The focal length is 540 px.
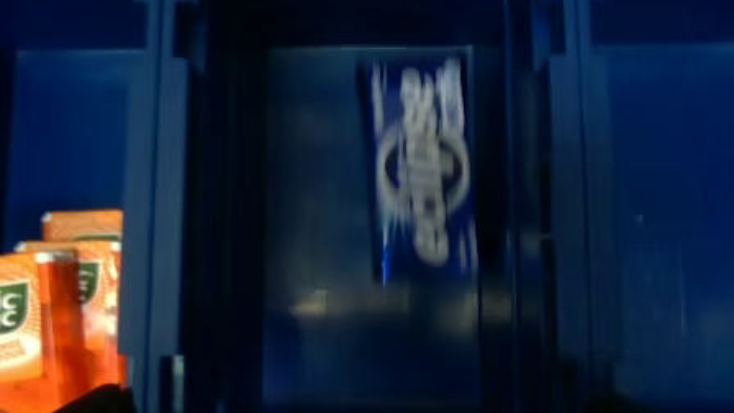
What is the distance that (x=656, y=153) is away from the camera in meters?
0.20

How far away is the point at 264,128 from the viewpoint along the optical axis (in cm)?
20.4

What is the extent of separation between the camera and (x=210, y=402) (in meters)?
0.14

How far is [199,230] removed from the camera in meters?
0.14

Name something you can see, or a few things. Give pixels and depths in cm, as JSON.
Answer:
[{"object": "dividers", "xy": [163, 172], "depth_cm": 12.6}, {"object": "blue candy bar", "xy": [420, 167], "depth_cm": 18.2}]

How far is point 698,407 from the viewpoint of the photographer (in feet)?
0.62

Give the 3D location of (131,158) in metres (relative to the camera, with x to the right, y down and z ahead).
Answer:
(-0.055, -0.011, 0.125)

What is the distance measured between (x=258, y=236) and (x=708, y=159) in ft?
0.56

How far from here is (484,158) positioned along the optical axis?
18.9cm

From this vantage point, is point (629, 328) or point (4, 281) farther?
point (629, 328)

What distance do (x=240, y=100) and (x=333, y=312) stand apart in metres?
0.08

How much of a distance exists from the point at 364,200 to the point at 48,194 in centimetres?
11.8

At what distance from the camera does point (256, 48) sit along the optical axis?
0.19 m

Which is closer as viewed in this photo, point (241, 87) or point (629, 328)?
point (241, 87)

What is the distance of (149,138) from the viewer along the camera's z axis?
0.414 feet

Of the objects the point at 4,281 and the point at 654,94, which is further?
the point at 654,94

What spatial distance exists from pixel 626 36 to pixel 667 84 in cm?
2.5

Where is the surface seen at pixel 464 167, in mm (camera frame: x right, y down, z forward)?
(33, -13, 181)
